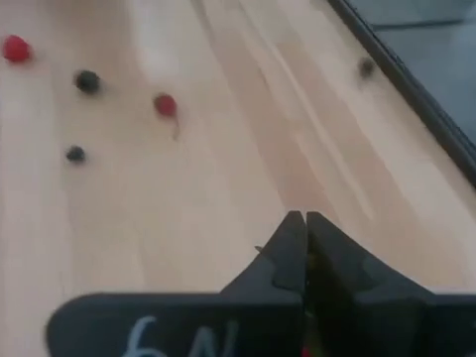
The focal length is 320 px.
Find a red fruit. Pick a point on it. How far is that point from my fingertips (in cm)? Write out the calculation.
Where the fingertips would meet: pixel (308, 232), depth ≈ 10.9 cm
Red fruit: pixel (16, 49), depth ≈ 34.5 cm
Forward = object depth - fingertip depth = 34.5 - 10.9 = 23.6 cm
Right of the fingertips ≈ -29.2 cm
Down from the fingertips ≈ -15.7 cm
Total distance = sqrt(forward^2 + right^2 + down^2) = sqrt(23.6^2 + (-29.2)^2 + (-15.7)^2) = 40.7 cm
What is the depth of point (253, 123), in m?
0.377
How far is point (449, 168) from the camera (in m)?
0.404
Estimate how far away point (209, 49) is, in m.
0.432
